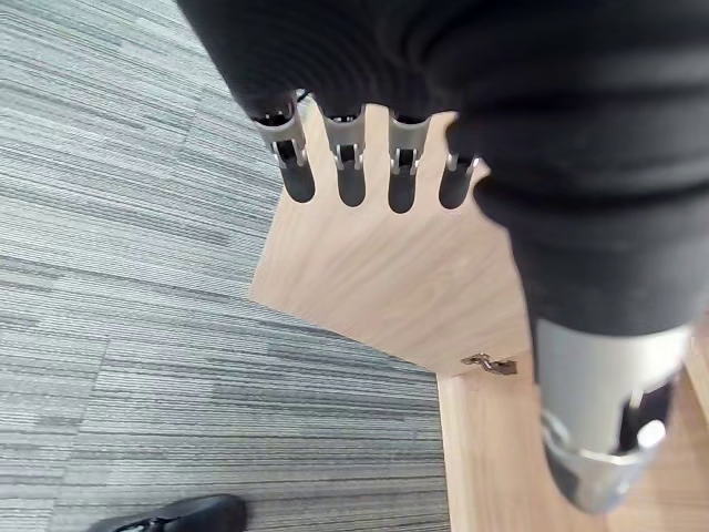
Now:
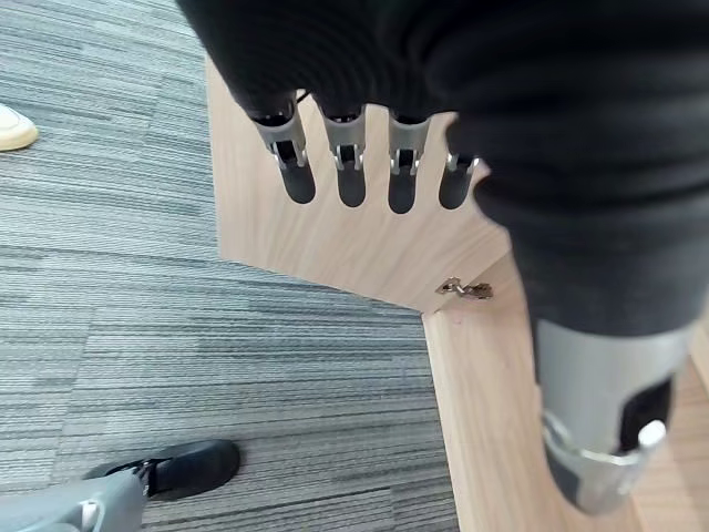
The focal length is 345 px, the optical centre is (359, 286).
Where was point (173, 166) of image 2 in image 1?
[204, 189]
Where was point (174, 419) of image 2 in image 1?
[181, 473]
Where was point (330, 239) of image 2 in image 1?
[373, 308]
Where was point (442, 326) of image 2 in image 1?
[459, 391]
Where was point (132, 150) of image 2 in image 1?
[164, 165]
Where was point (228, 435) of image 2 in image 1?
[236, 494]
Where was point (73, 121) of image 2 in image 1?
[104, 125]
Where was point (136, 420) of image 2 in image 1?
[142, 472]
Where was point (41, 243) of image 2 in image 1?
[58, 260]
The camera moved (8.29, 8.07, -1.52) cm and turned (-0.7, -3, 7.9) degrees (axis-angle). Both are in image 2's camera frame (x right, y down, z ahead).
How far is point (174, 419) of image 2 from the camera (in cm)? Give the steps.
Match in image 1: (181, 473)
Lens distortion: small
With the camera's turn undone = (181, 473) rotated by (0.7, 3, -7.9) degrees = (230, 484)
Disparity in y = 484 - 419 = 65 px
Pixels from centre = 484 - 286 = 198 px
Depth = (focal length * move down - pixels from centre * move ahead) / disparity = (345 * 8.07 - 198 * (-1.52)) / 65 = (2784.15 - (-300.96)) / 65 = 3085.11 / 65 = 47.5 cm
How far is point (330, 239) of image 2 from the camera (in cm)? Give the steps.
Match in image 1: (373, 308)
Lens distortion: small
With the camera's turn undone = (373, 308) rotated by (0.7, 3, -7.9) degrees = (394, 300)
Disparity in x = 394 - 330 = 64 px
Pixels from centre = 394 - 359 = 35 px
Depth = (focal length * move right - pixels from centre * move ahead) / disparity = (345 * 8.29 - 35 * (-1.52)) / 64 = (2860.05 - (-53.2)) / 64 = 2913.25 / 64 = 45.5 cm
